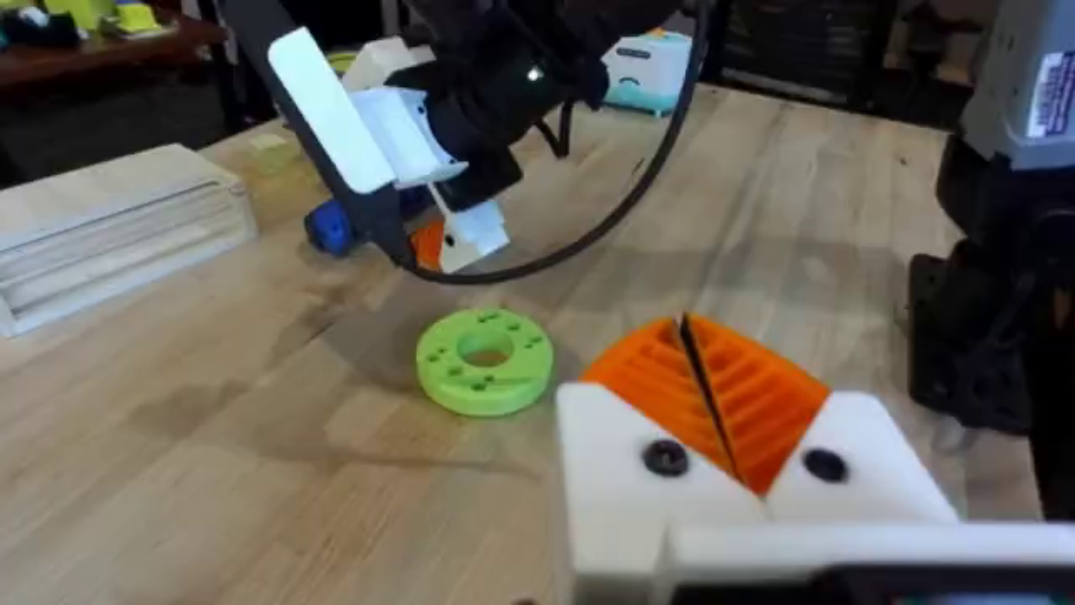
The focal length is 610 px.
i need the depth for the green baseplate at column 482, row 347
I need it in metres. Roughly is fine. 0.41 m
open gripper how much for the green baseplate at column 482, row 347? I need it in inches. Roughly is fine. 3 in
